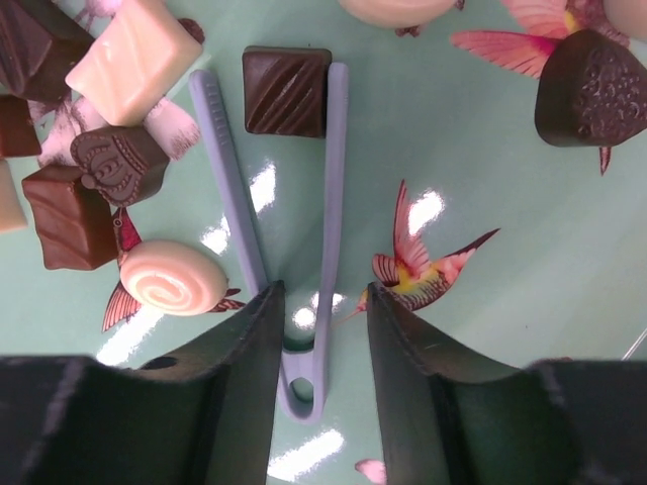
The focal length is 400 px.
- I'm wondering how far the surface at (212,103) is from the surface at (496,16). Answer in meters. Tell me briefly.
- A string stretched from the surface at (496,16) to the surface at (212,103) would measure 0.090 m.
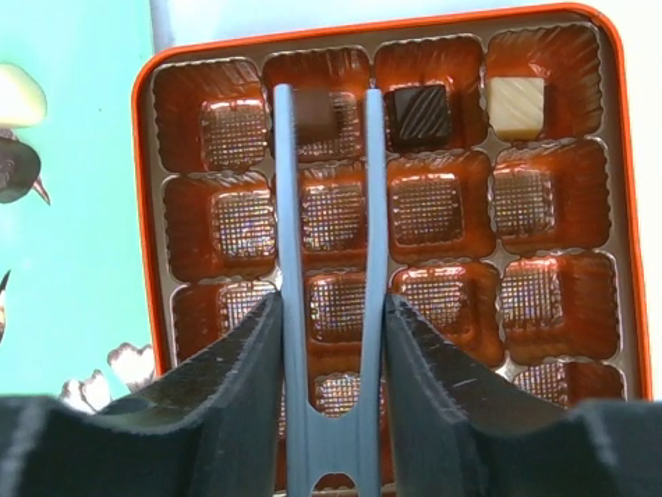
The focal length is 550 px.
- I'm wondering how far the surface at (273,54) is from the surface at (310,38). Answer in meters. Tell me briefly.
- A string stretched from the surface at (310,38) to the surface at (273,54) would measure 0.015 m.
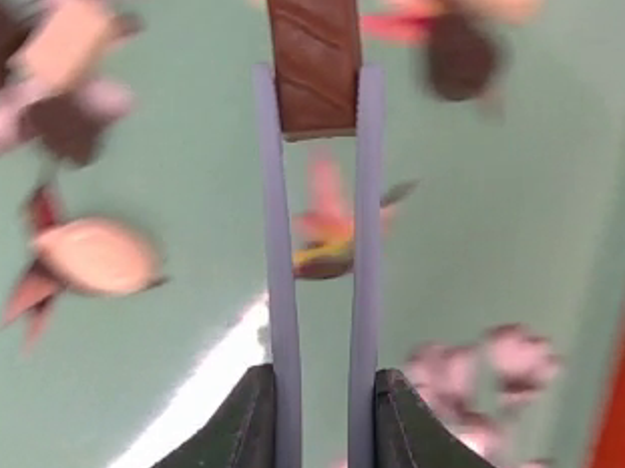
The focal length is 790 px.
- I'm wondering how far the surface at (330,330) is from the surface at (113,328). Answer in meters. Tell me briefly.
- A string stretched from the surface at (113,328) to the surface at (330,330) would measure 0.081 m.
